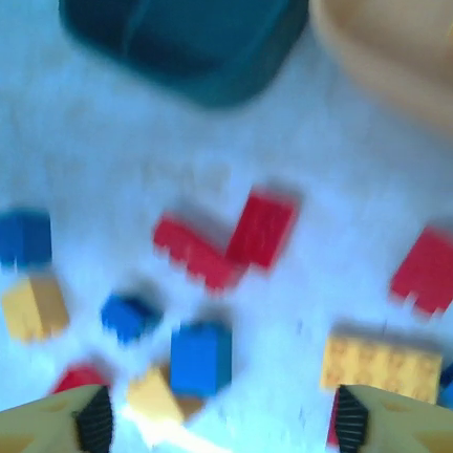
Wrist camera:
Prompt: Which way does the yellow brick at pixel column 35, row 308 travel if it's shoved inward, toward the photo's middle, left or right?
Response: right

Prompt: Scanning the image column by column from left to right, which do you reach first, the blue brick at pixel column 202, row 345 or the yellow brick at pixel column 35, row 308?
Response: the yellow brick

